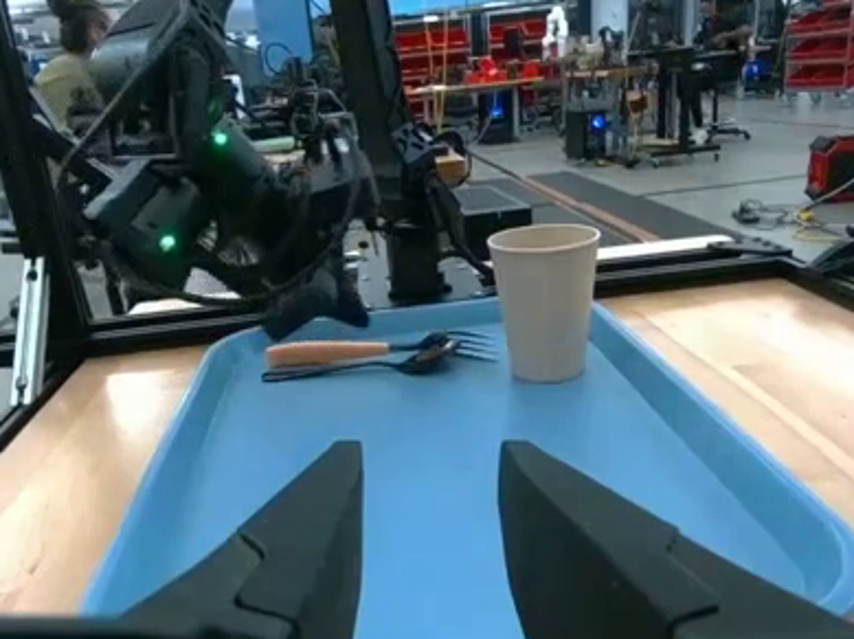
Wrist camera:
The horizontal offset in the image from the tool tip to the cup @ 545,253 is 11 cm right.
The tray @ 626,422 lies to the gripper's right.
